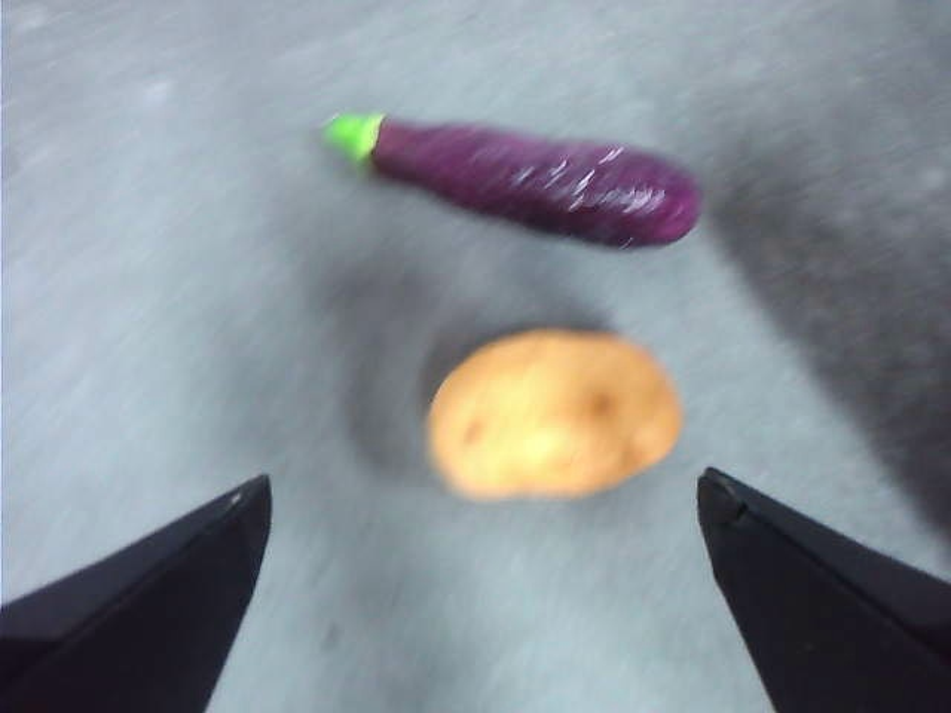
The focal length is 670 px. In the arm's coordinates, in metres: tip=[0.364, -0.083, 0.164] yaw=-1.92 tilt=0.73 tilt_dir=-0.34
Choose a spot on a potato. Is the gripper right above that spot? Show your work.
Potato: at (554, 412)
Going straight down, the gripper lands at: (492, 560)
Gap right in the picture ~ 0.023 m
Gap up in the picture ~ 0.046 m
Picture right, in the arm's axes = (cos(yaw), sin(yaw)) = (cos(-1.92), sin(-1.92)) = (-0.342, -0.940)
Picture up, in the arm's axes = (-sin(yaw), cos(yaw)) = (0.940, -0.342)
Move = gap right * picture right + gap up * picture up = 0.023 * (-0.342, -0.940) + 0.046 * (0.940, -0.342) = (0.035, -0.037) m
New position = tip + move = (0.364, -0.083) + (0.035, -0.037) = (0.399, -0.120) m
Distance to move = sqrt(0.035**2 + (-0.037)**2) = 0.051 m
Lined up (within 0.02 m)? 0.051 >= 0.02, so no
